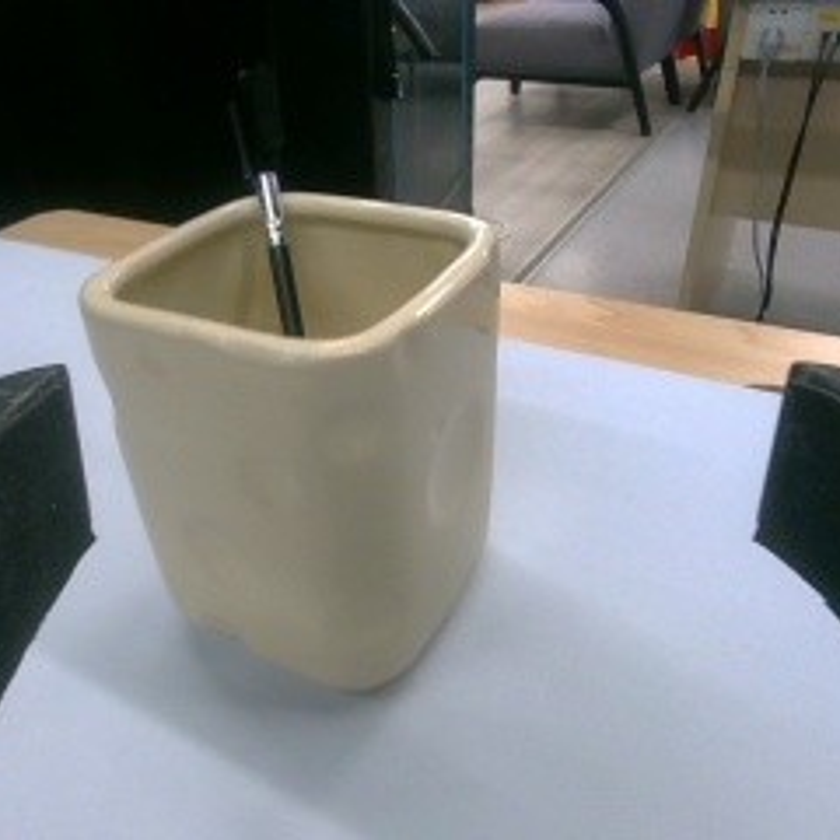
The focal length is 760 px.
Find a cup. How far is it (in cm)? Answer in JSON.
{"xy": [309, 428], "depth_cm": 15.1}
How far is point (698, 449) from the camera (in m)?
0.285
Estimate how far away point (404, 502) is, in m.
0.169
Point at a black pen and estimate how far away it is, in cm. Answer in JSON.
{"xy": [271, 225], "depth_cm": 21.0}
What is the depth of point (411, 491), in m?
0.169
